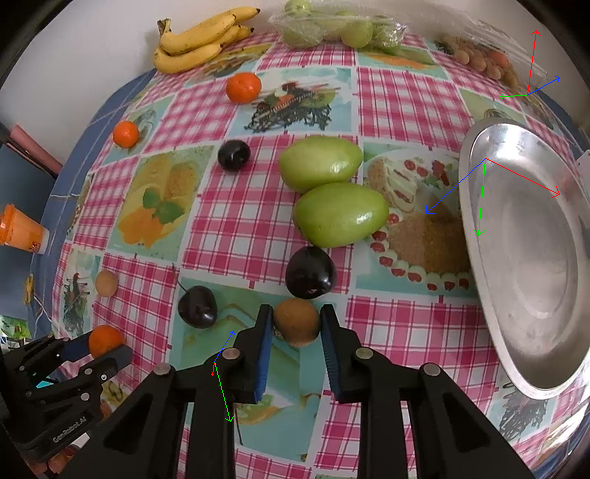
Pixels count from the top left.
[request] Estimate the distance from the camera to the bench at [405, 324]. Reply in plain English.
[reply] The bench at [405, 324] sits about 12.0cm away.
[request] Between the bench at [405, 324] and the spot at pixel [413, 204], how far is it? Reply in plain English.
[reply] Roughly 8.1cm.
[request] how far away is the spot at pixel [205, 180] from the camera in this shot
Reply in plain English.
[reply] I'd estimate 17.8cm.
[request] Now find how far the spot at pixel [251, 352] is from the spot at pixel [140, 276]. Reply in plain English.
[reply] ~14.8cm
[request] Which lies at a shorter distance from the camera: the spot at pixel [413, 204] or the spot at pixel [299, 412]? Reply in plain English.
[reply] That would be the spot at pixel [299, 412].
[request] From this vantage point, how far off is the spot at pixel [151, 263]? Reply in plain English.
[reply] The depth is 16.6cm.
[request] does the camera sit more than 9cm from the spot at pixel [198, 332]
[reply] Yes
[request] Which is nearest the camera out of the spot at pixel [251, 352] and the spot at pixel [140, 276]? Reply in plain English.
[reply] I'd say the spot at pixel [251, 352].
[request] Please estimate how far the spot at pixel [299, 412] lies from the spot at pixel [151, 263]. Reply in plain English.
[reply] Straight line: 16.3cm.
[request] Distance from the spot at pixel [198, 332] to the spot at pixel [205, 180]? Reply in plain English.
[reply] 12.4cm or so.
